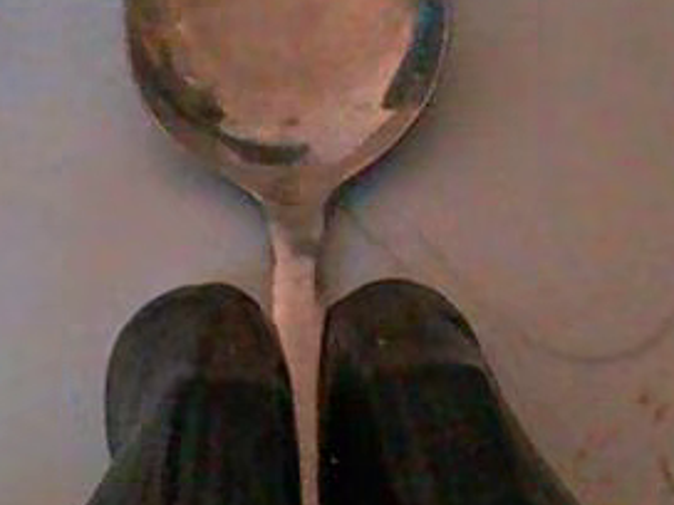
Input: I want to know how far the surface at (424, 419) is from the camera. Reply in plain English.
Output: The surface at (424, 419) lies at roughly 7.4 centimetres from the camera.
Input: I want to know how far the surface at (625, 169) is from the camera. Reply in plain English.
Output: The surface at (625, 169) lies at roughly 12.3 centimetres from the camera.
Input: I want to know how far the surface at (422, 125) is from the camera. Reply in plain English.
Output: The surface at (422, 125) lies at roughly 12.1 centimetres from the camera.
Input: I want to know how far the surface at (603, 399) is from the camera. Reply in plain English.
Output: The surface at (603, 399) lies at roughly 10.6 centimetres from the camera.
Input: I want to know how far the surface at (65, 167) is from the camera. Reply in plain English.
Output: The surface at (65, 167) lies at roughly 11.8 centimetres from the camera.
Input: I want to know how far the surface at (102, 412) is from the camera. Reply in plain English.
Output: The surface at (102, 412) lies at roughly 10.0 centimetres from the camera.
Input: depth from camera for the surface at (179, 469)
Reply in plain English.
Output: The estimated depth of the surface at (179, 469) from the camera is 6.8 centimetres.
